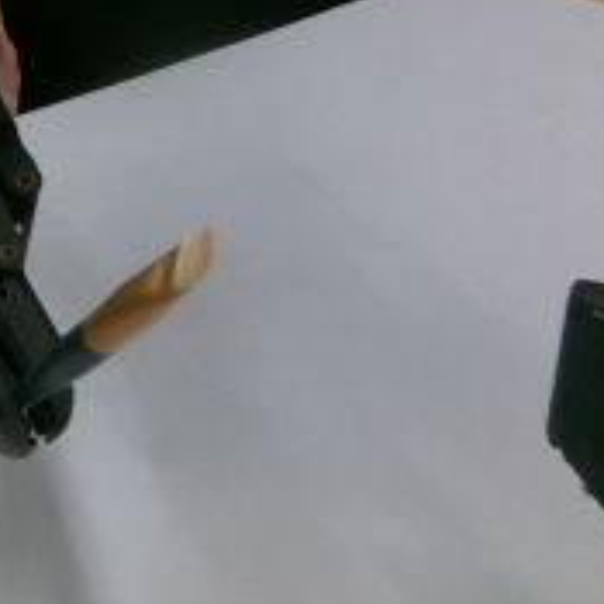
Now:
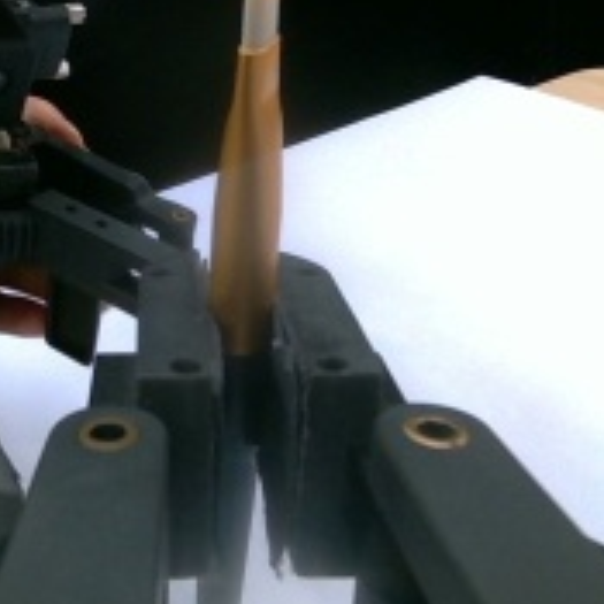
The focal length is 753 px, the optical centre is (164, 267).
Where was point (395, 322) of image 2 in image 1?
[363, 206]
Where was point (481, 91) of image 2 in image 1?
out of view
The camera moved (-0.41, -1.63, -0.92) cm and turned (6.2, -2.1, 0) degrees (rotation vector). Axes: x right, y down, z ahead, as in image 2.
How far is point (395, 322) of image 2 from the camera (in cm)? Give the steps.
In image 1: (363, 206)
Lens distortion: small
Corrected for the turn = (363, 206) rotated by (-6.2, 2.1, 0) degrees = (392, 287)
Disparity in y = 287 − 322 = -35 px
Pixels from centre = 287 − 267 = 20 px
Depth = (focal length × move down − pixels from centre × move ahead) / disparity = (753 × (-1.63) − 20 × (-0.92)) / (-35) = (-1227.39 − (-18.4)) / (-35) = -1208.99 / (-35) = 34.5 cm
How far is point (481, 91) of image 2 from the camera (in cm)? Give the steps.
In image 1: out of view, so can't triangulate
Depth by eye ≈ 54.4 cm
